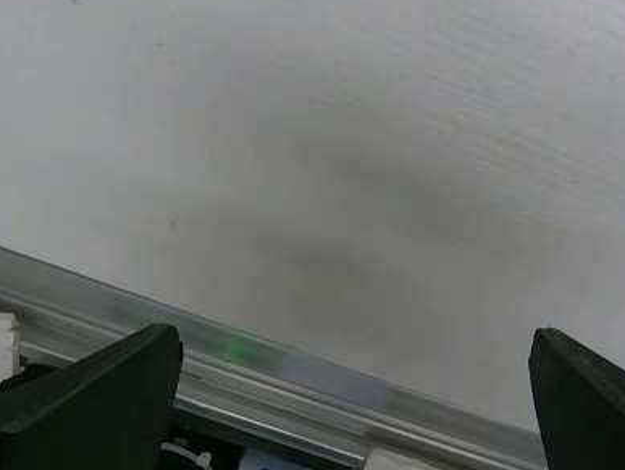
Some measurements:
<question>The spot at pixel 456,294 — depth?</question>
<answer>Depth: 29.3 centimetres.</answer>
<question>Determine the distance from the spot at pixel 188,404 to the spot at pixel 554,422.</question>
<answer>Around 27.0 centimetres, point to point.</answer>
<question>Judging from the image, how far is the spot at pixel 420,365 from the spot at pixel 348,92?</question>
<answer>Roughly 13.9 centimetres.</answer>
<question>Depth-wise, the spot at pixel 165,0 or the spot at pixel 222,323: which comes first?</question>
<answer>The nearer one is the spot at pixel 165,0.</answer>
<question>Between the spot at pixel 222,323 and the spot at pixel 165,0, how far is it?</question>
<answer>It's about 15.4 centimetres.</answer>
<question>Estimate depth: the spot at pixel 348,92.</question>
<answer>26.7 centimetres or so.</answer>
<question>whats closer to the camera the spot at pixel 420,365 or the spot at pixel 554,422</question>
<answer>The spot at pixel 554,422 sits closer.</answer>
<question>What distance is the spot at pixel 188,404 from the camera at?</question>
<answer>Roughly 35.9 centimetres from the viewpoint.</answer>
